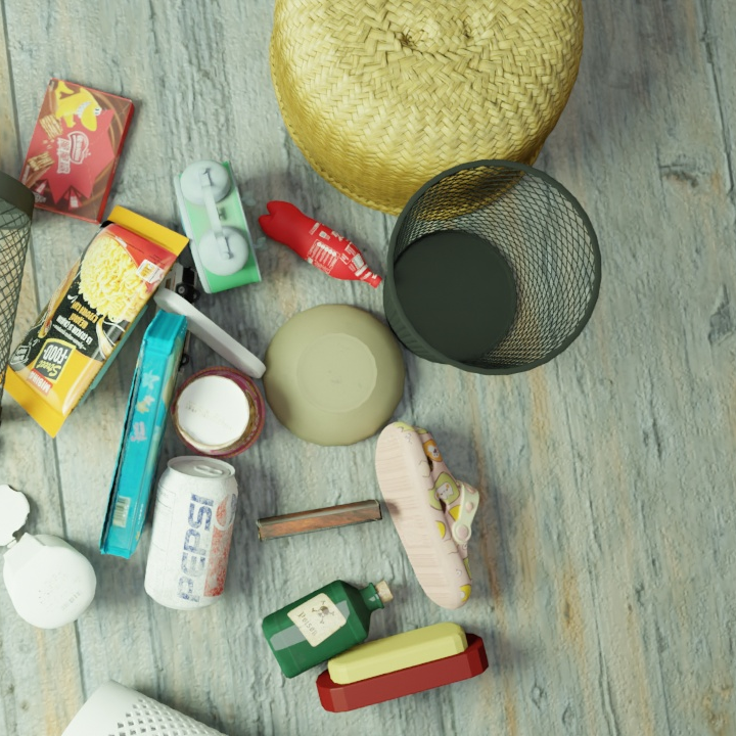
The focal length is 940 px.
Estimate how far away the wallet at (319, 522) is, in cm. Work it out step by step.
Edge pixels: (257, 530), (380, 509)
Actual size ≈ 12.6 cm
Size in pixels = √((380 − 257)² + (530 − 509)²) = 125 px
Depth = focal length × actual size ÷ size in pixels = 940 × 12.6 ÷ 125 = 94.8 cm
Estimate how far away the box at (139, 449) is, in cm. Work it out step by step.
Edge pixels: (168, 313), (115, 556)
Actual size ≈ 23.7 cm
Size in pixels = √((168 − 115)² + (556 − 313)²) = 249 px
Depth = focal length × actual size ÷ size in pixels = 940 × 23.7 ÷ 249 = 89.5 cm
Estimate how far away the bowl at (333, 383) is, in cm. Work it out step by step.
Edge pixels: (262, 378), (405, 378)
Actual size ≈ 14.8 cm
Size in pixels = 405 − 262 = 143 px
Depth = focal length × actual size ÷ size in pixels = 940 × 14.8 ÷ 143 = 97.3 cm
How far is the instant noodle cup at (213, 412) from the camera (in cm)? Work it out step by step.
Edge pixels: (171, 412), (265, 412)
Actual size ≈ 9.2 cm
Size in pixels = 265 − 171 = 94 px
Depth = focal length × actual size ÷ size in pixels = 940 × 9.2 ÷ 94 = 92.0 cm
